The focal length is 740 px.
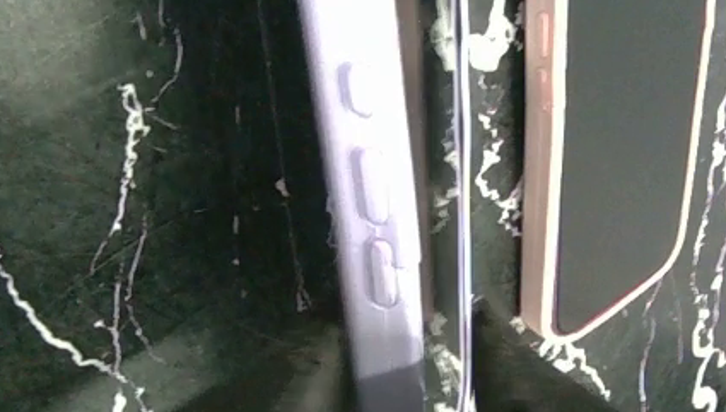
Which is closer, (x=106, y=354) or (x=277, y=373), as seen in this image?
(x=277, y=373)

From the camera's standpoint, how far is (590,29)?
7.26 inches

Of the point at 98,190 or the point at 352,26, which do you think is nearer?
the point at 352,26

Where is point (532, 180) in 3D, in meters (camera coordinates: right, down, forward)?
(0.047, -0.007, 0.200)

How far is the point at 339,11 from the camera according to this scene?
101mm

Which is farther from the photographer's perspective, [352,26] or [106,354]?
[106,354]

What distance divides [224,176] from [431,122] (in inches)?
1.89

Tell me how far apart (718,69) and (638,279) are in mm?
83

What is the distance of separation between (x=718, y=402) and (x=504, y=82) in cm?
26.9

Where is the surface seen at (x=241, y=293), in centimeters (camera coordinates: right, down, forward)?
(-2.6, 1.9, 16.0)

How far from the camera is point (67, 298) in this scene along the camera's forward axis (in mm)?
137

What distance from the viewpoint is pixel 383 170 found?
4.28 inches

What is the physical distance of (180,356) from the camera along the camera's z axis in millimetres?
156

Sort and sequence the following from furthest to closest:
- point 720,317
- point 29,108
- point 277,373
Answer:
point 720,317, point 29,108, point 277,373

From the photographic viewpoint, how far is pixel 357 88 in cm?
10.4

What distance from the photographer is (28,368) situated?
137mm

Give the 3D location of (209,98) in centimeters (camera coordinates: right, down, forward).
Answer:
(-2.8, -2.0, 14.1)

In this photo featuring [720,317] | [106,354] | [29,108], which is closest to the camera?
[29,108]

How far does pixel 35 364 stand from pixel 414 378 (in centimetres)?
7.0

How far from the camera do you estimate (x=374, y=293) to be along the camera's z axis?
0.381 ft

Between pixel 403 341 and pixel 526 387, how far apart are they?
0.098 feet

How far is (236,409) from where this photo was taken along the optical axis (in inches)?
3.42

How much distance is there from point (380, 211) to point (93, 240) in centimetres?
5.7
